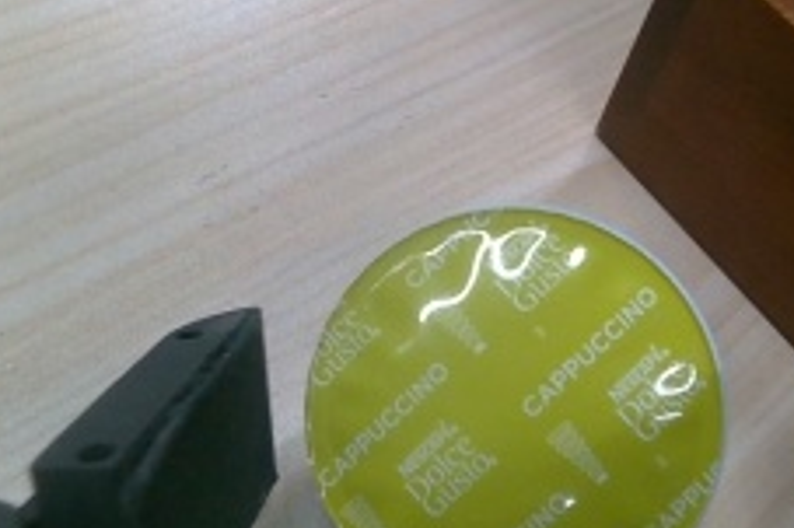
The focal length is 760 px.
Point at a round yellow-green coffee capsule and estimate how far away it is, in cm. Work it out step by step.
Position in the image: (515, 410)
Opposite edges: (309, 419), (722, 419)
Apparent size = 722 - 309 = 413 px
Real size ~ 5.3 cm
Distance from the camera = focal length * real size / apparent size = 760 * 5.3 / 413 = 9.8 cm
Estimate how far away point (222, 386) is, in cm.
8.1
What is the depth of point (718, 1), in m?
0.118
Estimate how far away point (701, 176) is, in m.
0.143
